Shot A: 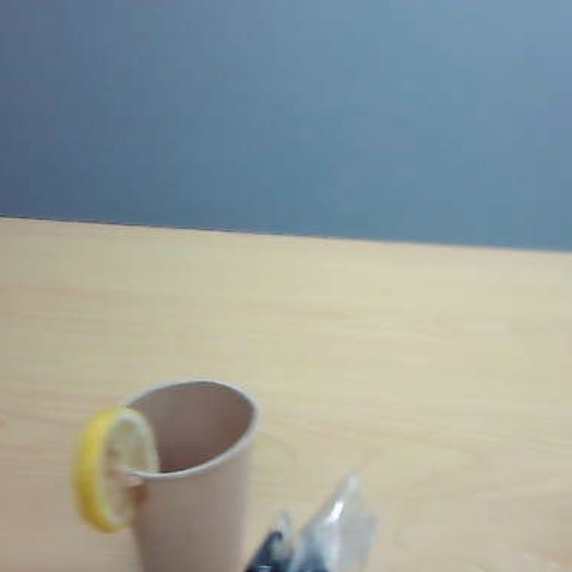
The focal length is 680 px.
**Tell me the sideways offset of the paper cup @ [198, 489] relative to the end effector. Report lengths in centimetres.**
6.5 to the left

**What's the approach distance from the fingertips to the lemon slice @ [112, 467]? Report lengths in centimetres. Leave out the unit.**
15.7

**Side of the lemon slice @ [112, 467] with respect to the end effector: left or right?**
left

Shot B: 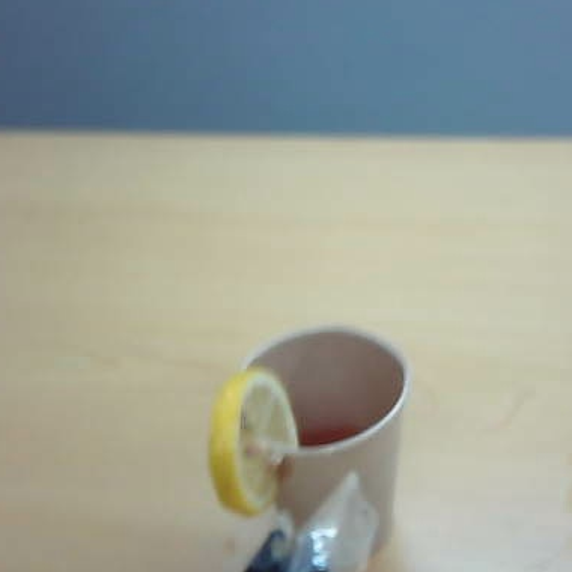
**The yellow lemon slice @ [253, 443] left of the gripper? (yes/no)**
yes

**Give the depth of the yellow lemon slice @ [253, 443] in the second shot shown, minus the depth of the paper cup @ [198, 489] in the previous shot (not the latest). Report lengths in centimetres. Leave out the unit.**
-6.7

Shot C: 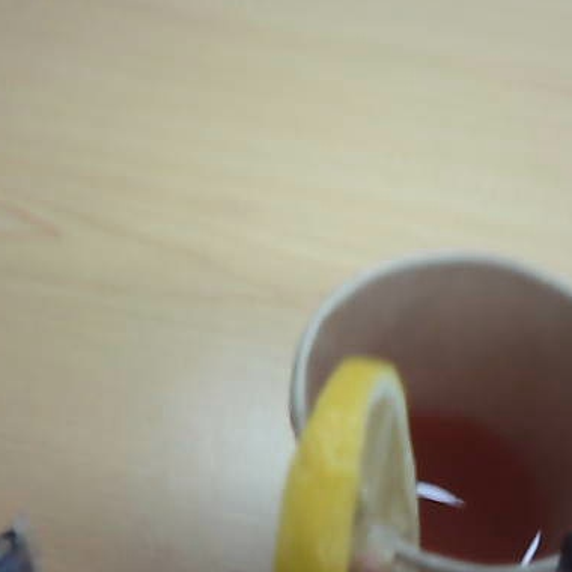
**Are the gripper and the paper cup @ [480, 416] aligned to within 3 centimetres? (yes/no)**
no

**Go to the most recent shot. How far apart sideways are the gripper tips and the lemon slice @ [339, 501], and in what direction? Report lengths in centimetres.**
0.7 to the right

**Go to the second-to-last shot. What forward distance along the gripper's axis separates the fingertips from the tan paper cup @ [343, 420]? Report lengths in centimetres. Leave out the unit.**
19.6

